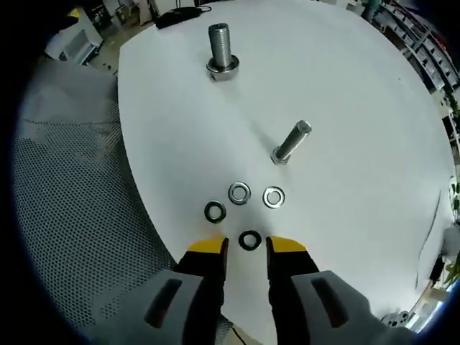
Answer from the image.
Input: please estimate depth for the dark washer
Output: The camera is 12.2 centimetres from the dark washer.
Input: In the real world, how wide is the dark washer?
Output: It measures about 1.9 centimetres.
